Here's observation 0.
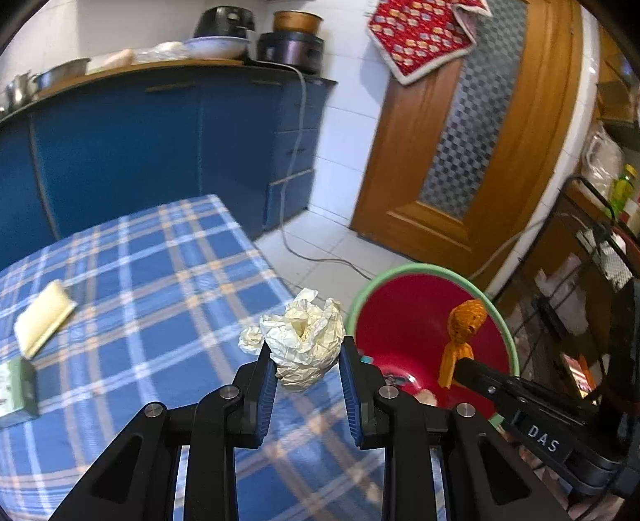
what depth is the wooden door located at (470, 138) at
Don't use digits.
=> Thirty-five inches
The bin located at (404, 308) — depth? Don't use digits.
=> Fifteen inches
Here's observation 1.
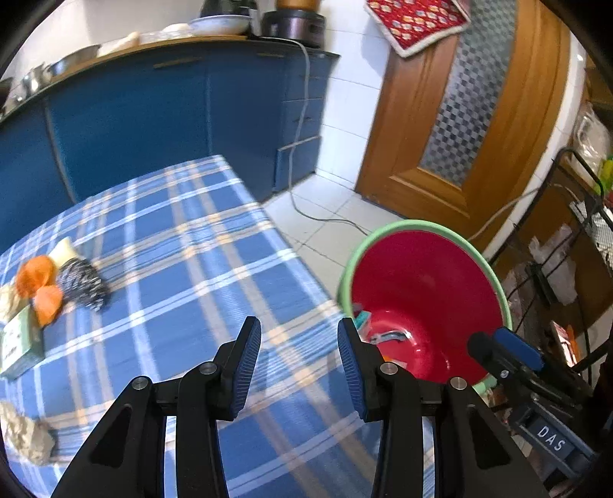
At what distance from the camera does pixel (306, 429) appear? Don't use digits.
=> Five inches
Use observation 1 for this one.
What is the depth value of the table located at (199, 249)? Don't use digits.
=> Nine inches
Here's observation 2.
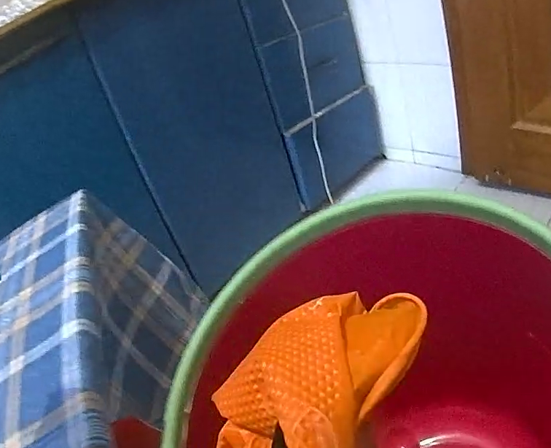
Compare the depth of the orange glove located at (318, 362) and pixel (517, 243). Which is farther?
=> Pixel (517, 243)
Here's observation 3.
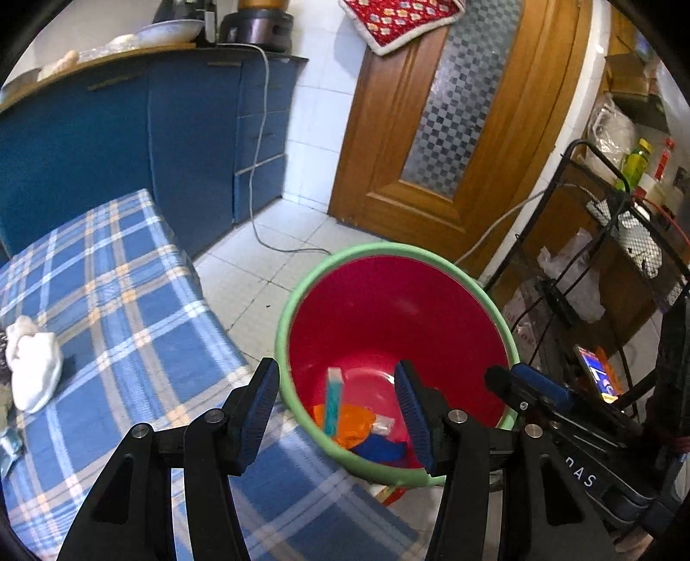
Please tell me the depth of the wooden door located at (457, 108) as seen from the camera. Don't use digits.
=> Thirty-one inches
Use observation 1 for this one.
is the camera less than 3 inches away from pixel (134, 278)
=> No
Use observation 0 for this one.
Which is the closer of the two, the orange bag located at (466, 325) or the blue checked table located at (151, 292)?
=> The orange bag
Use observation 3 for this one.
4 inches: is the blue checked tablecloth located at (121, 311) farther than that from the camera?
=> Yes
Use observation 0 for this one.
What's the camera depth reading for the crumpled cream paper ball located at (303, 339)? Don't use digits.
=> Four inches
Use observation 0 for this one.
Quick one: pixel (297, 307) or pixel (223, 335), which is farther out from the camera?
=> Pixel (223, 335)
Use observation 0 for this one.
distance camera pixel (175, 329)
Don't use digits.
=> Eight inches
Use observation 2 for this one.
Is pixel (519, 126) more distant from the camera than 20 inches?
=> Yes
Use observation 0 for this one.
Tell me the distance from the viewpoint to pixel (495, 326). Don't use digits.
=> Twelve inches
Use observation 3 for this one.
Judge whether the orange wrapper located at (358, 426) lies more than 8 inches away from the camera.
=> Yes
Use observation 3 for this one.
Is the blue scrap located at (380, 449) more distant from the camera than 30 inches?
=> No
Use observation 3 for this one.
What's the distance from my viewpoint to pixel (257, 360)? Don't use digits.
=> Thirty inches
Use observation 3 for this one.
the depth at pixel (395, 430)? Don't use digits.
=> Fifteen inches
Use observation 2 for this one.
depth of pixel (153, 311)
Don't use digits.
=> Nineteen inches
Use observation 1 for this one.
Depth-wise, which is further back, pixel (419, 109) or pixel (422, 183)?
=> Pixel (422, 183)
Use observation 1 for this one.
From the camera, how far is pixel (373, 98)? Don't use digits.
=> Thirty-eight inches
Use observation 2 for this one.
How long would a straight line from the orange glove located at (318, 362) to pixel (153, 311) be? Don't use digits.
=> Sixteen inches
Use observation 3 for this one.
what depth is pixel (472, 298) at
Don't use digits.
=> Eleven inches
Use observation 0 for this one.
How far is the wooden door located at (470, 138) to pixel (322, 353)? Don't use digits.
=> Forty-seven inches
